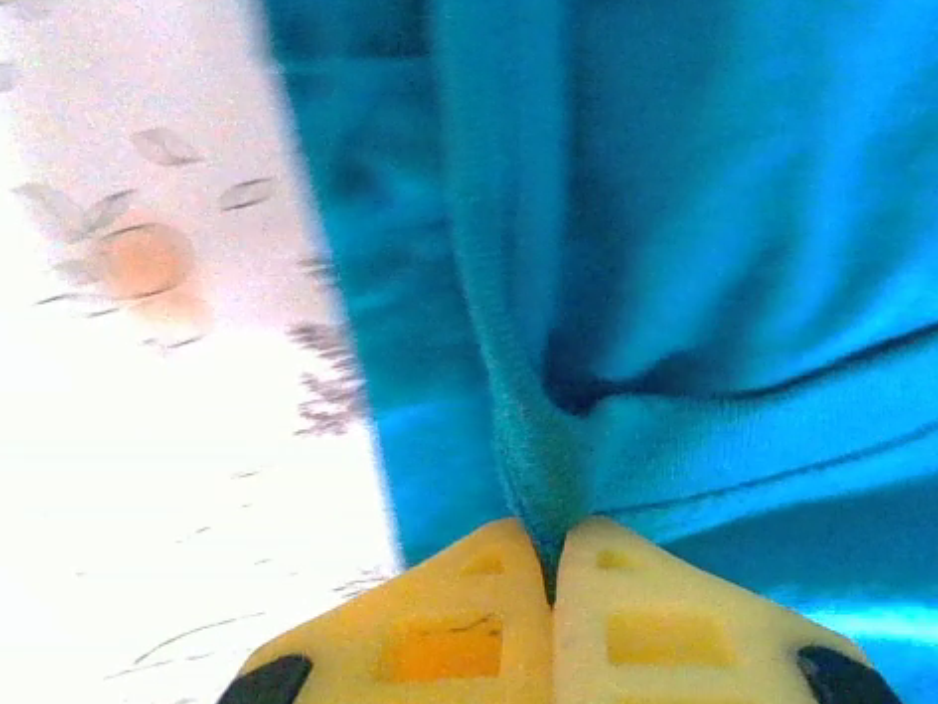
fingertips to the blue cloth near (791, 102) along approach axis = 1.5 inches
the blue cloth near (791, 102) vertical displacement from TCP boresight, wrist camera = 1.9 inches up
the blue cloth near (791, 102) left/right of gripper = right
